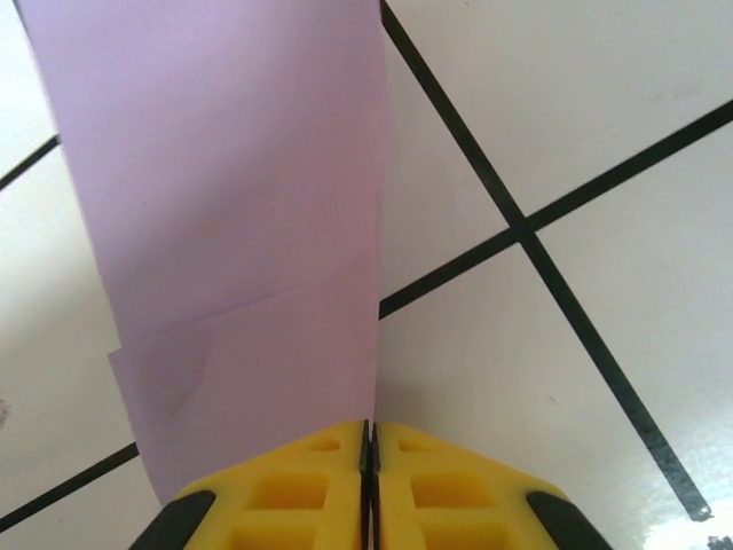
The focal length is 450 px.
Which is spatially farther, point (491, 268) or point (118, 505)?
point (118, 505)

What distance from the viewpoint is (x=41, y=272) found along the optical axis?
0.142 meters

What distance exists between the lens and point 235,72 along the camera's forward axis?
4.82 inches

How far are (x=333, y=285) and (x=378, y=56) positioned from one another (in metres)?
0.059

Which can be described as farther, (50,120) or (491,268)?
(50,120)

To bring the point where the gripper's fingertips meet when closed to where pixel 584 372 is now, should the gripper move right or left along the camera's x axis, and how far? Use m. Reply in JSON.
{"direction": "right", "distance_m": 0.045}

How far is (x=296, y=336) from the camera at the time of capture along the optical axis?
11.3cm

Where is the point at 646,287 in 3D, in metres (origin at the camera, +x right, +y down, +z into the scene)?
(0.058, 0.002, 0.093)

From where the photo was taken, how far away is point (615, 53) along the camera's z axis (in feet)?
0.323

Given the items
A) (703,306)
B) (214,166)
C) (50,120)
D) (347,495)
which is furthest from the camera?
(50,120)

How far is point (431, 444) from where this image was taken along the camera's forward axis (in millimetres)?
80

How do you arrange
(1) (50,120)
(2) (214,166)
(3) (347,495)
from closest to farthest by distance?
1. (3) (347,495)
2. (2) (214,166)
3. (1) (50,120)

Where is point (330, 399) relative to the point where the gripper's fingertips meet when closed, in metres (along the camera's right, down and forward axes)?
(-0.010, -0.005, 0.016)

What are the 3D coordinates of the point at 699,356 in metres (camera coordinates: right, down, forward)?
(0.067, 0.016, 0.089)

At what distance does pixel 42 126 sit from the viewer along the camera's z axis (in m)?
0.147

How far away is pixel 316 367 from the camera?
111 millimetres

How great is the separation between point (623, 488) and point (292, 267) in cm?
8.7

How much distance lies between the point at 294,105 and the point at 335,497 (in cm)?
9.4

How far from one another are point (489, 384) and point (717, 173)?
63mm

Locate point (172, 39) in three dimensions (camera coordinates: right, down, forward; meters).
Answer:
(-0.056, -0.069, 0.130)

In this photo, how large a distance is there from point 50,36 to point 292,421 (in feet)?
0.488

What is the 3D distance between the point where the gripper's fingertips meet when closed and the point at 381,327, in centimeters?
2.7

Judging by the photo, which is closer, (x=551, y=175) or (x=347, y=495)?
(x=347, y=495)

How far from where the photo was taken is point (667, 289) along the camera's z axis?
9.2cm

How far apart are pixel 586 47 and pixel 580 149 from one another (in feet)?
0.077

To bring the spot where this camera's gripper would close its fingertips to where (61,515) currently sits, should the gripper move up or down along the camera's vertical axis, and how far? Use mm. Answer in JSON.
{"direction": "down", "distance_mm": 35}

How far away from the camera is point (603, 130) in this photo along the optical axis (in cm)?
9.8
